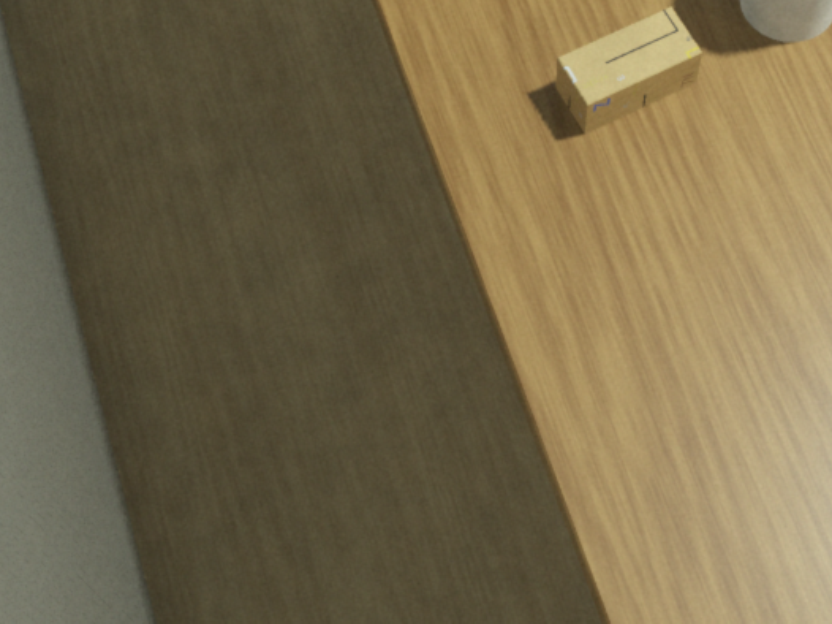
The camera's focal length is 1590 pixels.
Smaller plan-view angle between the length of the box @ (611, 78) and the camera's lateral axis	27 deg
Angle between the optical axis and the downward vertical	23 deg
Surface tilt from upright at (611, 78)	90 deg
